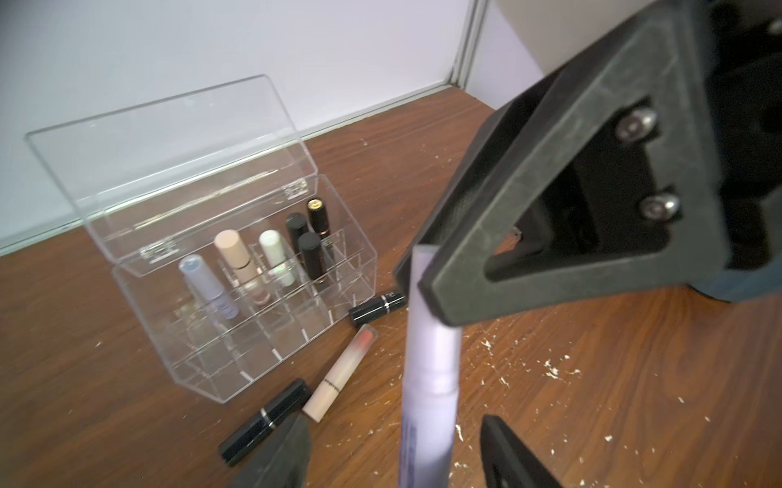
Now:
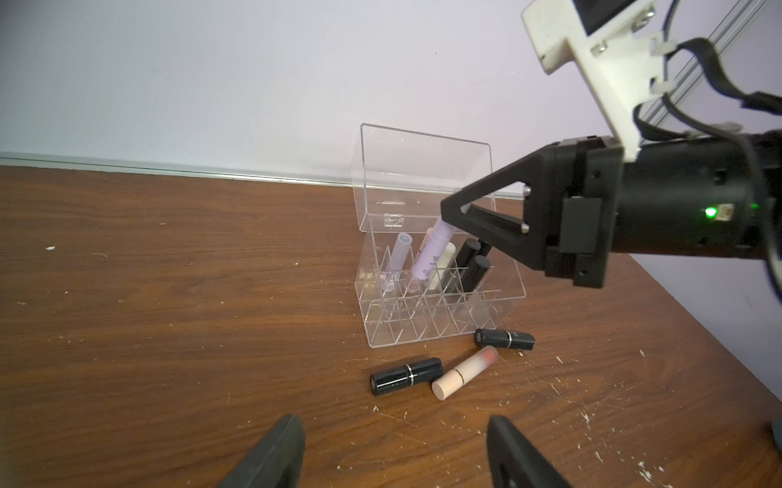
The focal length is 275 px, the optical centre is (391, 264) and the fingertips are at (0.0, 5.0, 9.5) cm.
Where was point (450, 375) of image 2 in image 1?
[319, 391]
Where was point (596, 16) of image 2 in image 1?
out of view
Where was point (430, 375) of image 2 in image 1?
[296, 403]
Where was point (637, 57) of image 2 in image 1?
out of view
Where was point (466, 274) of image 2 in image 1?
[306, 258]
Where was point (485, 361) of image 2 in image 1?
[361, 347]
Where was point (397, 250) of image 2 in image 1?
[195, 278]
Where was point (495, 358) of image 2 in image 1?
[374, 336]
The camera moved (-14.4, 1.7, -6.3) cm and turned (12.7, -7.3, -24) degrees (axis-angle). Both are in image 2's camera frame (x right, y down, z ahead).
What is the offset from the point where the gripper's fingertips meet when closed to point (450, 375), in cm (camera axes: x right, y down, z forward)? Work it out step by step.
Match in image 1: (319, 391)
Lens distortion: small
Corrected for the turn = (319, 391) rotated by (-12.7, 7.3, 24) degrees = (286, 427)
Disparity in x = 286 - 450 = -164 px
Pixels from centre = 286 - 391 = -105 px
Depth = (focal length · move right - pixels from centre · move ahead) / disparity = (275 · (-14.4) - (-105) · (-6.3)) / (-164) = (-3960 - 661.5) / (-164) = -4621.5 / (-164) = 28.2 cm
Right of the camera ≈ 6.0 cm
Down from the camera ≈ 10.6 cm
Offset = (right, down, depth) - fingertips = (6.0, 10.6, 28.2) - (0.0, 5.0, 9.5) = (6.0, 5.6, 18.7) cm
Between the fingers? no
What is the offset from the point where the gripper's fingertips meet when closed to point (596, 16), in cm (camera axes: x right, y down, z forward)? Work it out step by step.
Match in image 1: out of view, so can't triangulate
Depth ≈ 12.4 cm
Right of the camera ≈ 9.2 cm
Down from the camera ≈ -10.5 cm
Offset = (right, down, depth) - fingertips = (9.2, -10.5, 12.4) - (0.0, 5.0, 9.5) = (9.2, -15.5, 2.9) cm
Between the fingers? no
